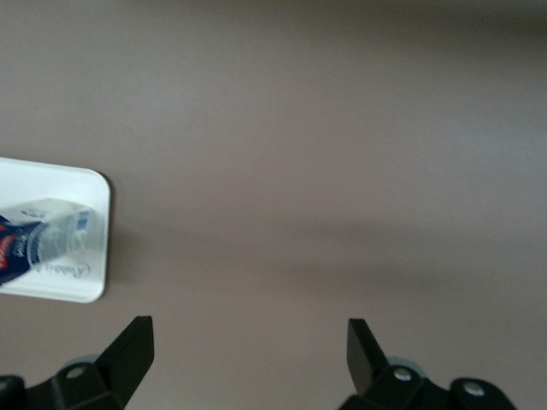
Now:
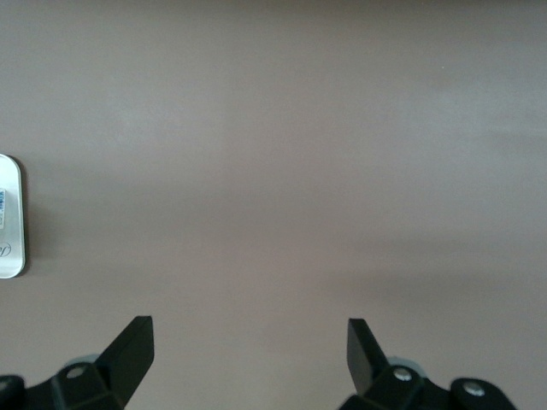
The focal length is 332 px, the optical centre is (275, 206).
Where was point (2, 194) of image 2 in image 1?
[88, 213]
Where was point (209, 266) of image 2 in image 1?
[302, 305]
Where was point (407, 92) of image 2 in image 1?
[531, 142]
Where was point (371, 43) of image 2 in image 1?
[501, 87]
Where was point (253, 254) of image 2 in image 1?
[349, 296]
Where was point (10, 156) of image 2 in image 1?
[103, 175]
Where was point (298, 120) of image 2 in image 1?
[415, 160]
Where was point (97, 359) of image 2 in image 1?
on the gripper
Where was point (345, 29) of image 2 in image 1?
[476, 70]
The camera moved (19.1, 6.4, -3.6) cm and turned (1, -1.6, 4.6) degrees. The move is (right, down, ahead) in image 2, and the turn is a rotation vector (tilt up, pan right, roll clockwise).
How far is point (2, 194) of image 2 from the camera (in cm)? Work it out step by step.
Same point in image 1: (88, 213)
Lens distortion: small
Corrected for the turn = (88, 213) rotated by (-1, 1.6, -4.6) degrees = (101, 233)
Disparity in x = 101 - 2 = 99 px
Pixels from centre = 101 - 275 = -174 px
Depth = (focal length × move right - pixels from centre × move ahead) / disparity = (332 × 19.1 - (-174) × (-3.6)) / 99 = (6341.2 - 626.4) / 99 = 5714.8 / 99 = 57.7 cm
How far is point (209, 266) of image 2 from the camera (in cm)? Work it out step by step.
Same point in image 1: (302, 305)
Lens distortion: small
Corrected for the turn = (302, 305) rotated by (-1, 1.6, -4.6) degrees = (320, 309)
Disparity in x = 320 - 209 = 111 px
Pixels from centre = 320 - 275 = 45 px
Depth = (focal length × move right - pixels from centre × move ahead) / disparity = (332 × 19.1 - 45 × (-3.6)) / 111 = (6341.2 - (-162)) / 111 = 6503.2 / 111 = 58.6 cm
